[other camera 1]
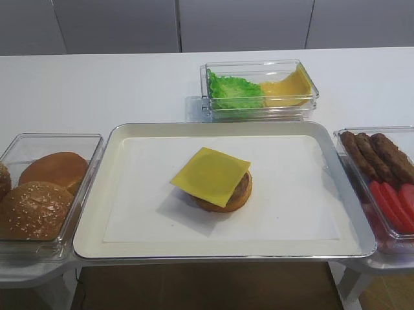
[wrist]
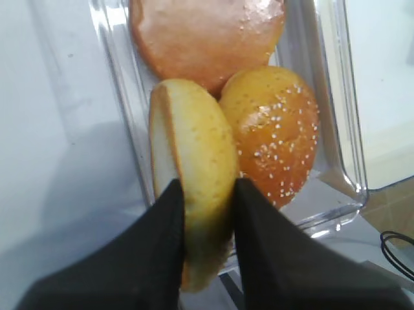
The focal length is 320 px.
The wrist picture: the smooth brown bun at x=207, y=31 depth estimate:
18.3 centimeters
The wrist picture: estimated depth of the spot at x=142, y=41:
17.8 centimeters
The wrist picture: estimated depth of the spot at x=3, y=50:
17.8 centimeters
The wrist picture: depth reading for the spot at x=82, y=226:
20.1 centimeters
